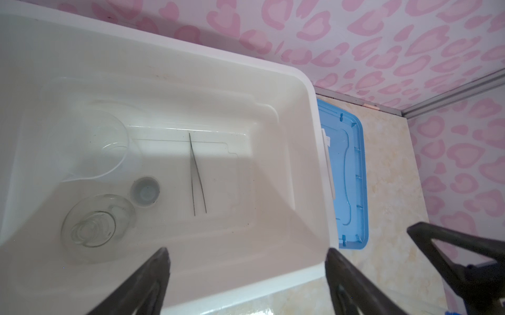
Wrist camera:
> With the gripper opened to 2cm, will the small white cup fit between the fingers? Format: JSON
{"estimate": false}
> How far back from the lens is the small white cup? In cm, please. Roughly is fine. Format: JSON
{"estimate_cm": 27}
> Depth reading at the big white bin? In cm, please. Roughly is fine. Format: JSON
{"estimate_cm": 24}
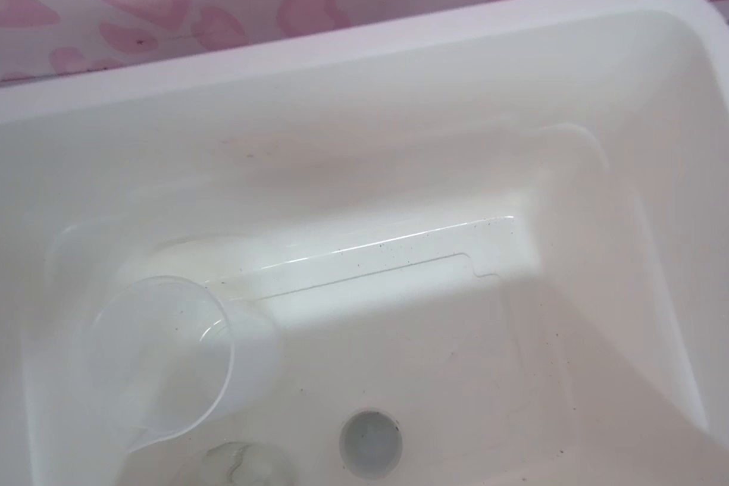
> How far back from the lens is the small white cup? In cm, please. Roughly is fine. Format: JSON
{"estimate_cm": 29}
